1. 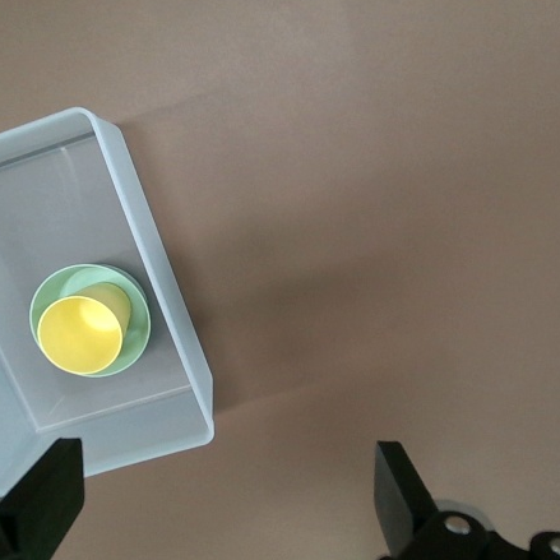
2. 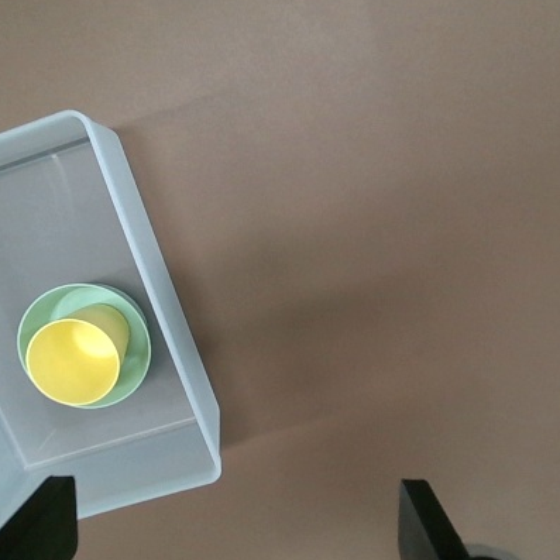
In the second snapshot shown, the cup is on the left.
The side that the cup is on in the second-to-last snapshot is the left.
